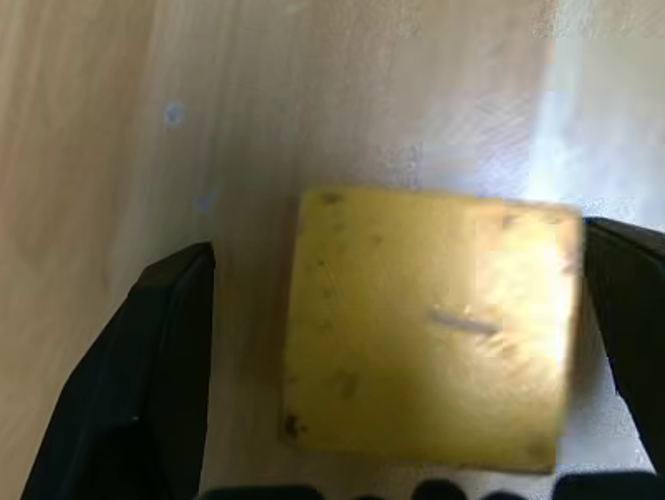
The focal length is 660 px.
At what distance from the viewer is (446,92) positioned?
139mm

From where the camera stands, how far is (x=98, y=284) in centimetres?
14.3

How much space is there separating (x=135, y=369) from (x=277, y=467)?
0.06m

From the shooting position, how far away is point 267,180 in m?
0.14

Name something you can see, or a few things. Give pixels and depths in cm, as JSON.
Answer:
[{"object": "yellow block", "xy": [432, 329], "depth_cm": 10.6}]

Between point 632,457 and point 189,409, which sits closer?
point 189,409

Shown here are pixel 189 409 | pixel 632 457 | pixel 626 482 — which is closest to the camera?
pixel 626 482

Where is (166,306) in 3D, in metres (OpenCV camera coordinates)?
(-0.025, 0.008, 0.097)

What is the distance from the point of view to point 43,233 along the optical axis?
14.3 centimetres

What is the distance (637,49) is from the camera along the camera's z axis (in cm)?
13.6

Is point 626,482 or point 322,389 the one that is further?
point 322,389

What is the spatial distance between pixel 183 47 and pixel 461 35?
61 millimetres

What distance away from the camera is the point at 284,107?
0.14 meters

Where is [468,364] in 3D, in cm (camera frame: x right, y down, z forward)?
(2.1, 1.8, 10.5)

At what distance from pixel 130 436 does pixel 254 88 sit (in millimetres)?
85

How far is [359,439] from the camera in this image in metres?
0.11

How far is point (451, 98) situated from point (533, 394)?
65 millimetres

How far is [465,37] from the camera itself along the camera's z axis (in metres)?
0.14
